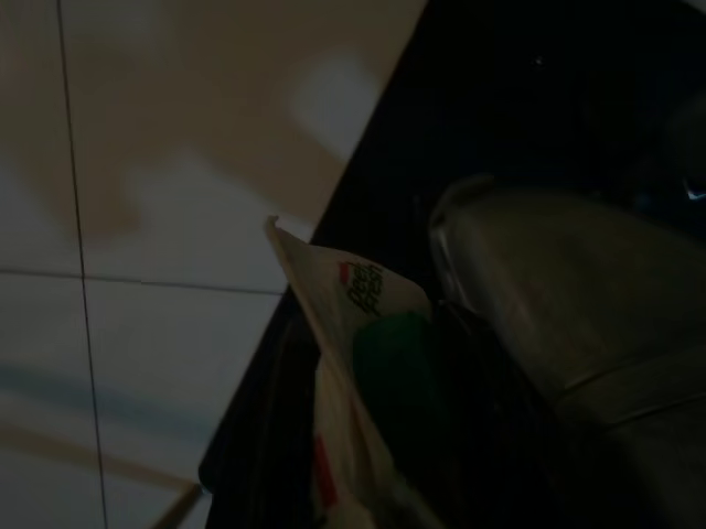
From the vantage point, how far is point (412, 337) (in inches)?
3.25

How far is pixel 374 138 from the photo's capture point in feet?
1.921

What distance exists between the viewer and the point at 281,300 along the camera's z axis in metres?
0.650

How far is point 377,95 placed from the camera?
1.872 feet

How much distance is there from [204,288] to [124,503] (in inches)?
19.50

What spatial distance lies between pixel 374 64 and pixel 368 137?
90mm

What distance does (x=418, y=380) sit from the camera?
0.261 feet

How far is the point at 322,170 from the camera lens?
23.64 inches

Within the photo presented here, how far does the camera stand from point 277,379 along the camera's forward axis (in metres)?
0.072

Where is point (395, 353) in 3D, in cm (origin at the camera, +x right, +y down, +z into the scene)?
(0.8, 1.6, 8.2)

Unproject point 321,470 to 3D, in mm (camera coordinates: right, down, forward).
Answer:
(-5, 29, 65)

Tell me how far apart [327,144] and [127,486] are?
0.735 meters

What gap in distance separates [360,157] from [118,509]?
0.797 metres

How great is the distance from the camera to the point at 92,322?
27.86 inches

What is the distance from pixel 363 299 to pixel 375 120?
52.6 cm

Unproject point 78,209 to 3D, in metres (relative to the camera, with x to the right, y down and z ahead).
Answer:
(-0.402, -0.086, 0.645)

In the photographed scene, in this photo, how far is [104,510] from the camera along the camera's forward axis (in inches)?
33.02
